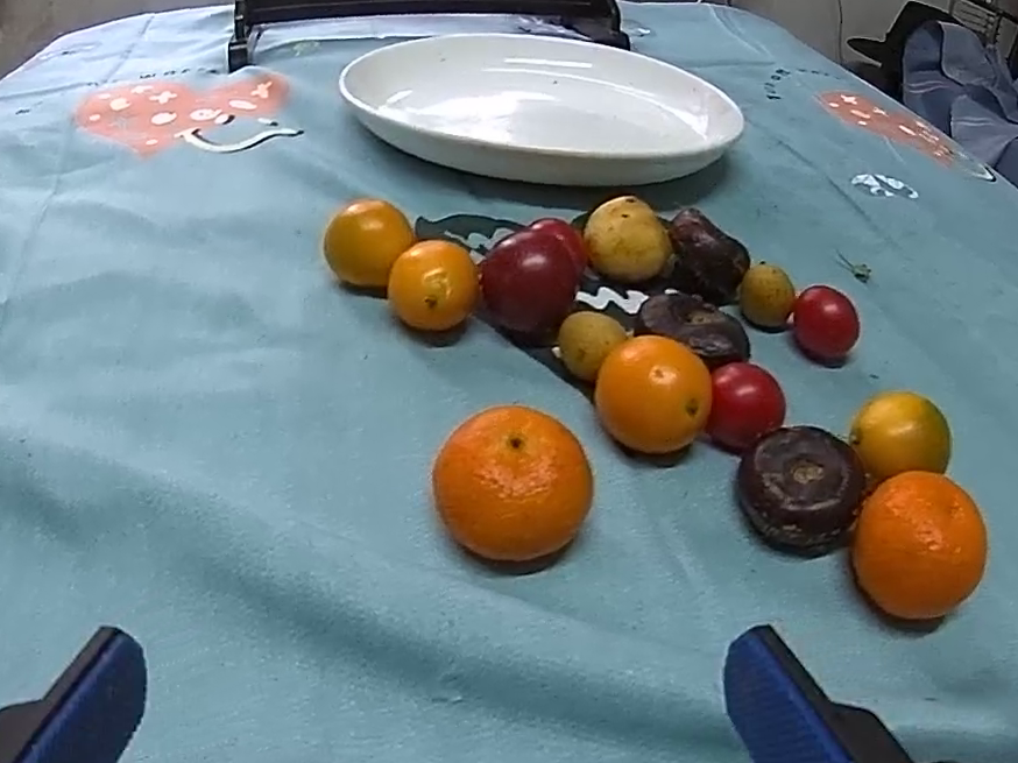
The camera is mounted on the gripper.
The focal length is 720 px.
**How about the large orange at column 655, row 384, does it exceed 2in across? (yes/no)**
No

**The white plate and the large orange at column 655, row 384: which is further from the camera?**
white plate

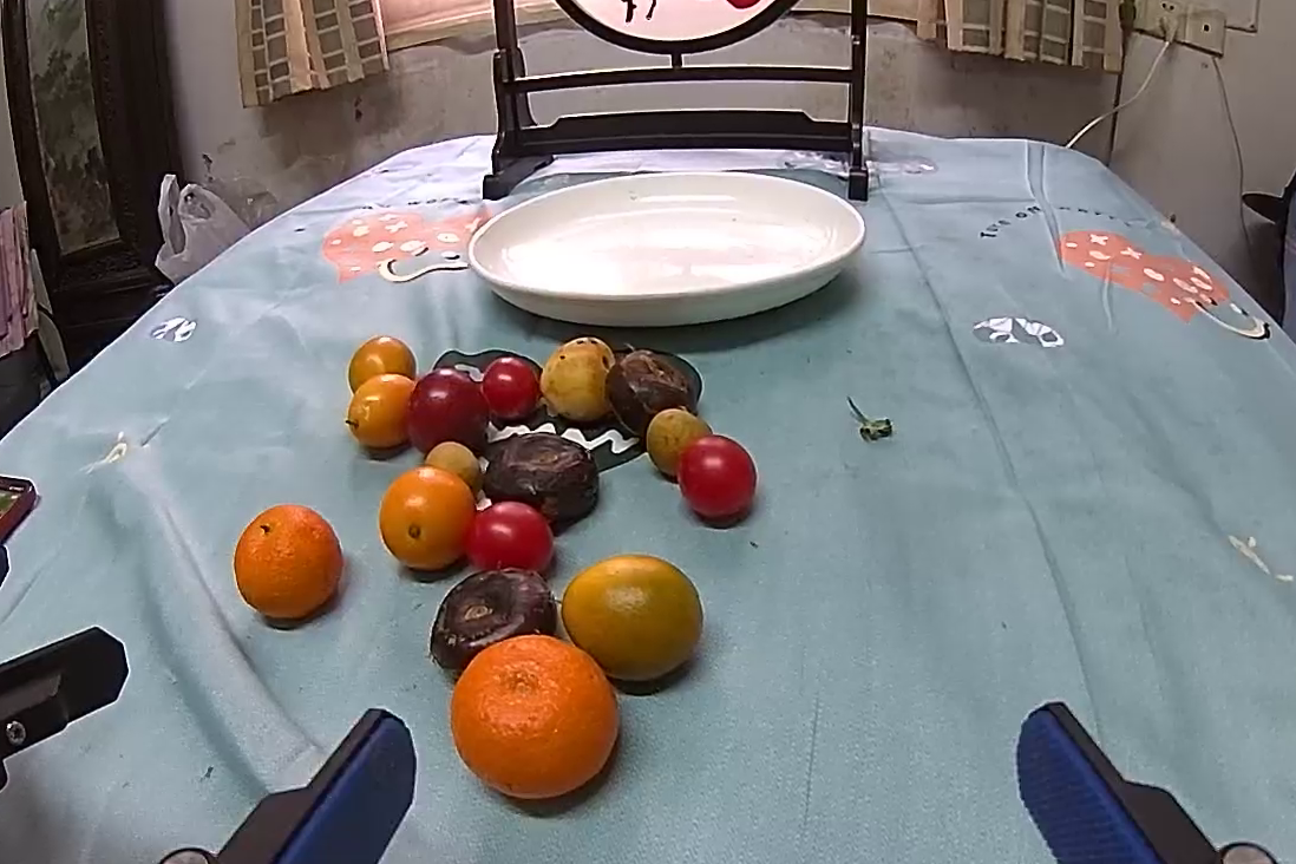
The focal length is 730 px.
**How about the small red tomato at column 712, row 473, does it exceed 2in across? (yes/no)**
No

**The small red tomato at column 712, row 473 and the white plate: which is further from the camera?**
white plate

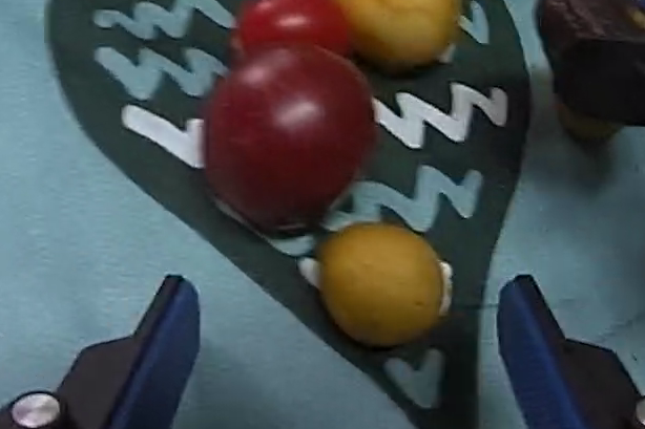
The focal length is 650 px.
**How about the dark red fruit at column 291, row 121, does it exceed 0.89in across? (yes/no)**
Yes

